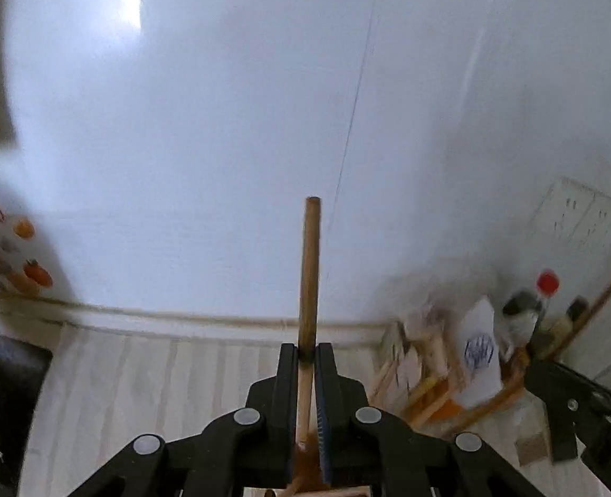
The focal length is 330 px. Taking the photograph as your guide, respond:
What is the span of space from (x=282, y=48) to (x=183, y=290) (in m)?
0.315

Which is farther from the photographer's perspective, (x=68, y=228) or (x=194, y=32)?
(x=68, y=228)

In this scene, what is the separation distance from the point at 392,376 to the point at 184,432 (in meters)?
0.285

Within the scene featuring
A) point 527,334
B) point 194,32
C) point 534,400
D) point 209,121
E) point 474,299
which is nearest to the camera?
point 194,32

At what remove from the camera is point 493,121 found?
0.258 metres

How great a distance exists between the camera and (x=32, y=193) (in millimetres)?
280

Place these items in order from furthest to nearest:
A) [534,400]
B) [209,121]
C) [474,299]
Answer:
[534,400] > [474,299] > [209,121]

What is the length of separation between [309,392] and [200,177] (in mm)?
240

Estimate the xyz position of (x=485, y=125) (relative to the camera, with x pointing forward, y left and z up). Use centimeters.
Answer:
(26.2, -17.3, 12.0)

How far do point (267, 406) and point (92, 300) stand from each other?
1.524 feet

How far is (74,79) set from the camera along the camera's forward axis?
0.207 meters

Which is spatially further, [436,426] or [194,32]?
[436,426]

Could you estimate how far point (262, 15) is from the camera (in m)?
0.200

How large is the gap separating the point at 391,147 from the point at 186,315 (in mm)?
354

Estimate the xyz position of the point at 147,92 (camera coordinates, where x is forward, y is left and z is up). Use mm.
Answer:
(232, 135, 136)

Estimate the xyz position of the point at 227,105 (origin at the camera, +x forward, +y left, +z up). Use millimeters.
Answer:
(250, 66, 122)

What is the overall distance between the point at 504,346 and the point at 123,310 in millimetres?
540

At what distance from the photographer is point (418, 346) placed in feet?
1.184

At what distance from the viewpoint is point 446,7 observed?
189mm

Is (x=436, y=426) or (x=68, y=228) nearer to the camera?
(x=68, y=228)

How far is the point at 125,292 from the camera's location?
15.89 inches

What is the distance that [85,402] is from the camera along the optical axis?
34.8 cm

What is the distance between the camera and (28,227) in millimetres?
311
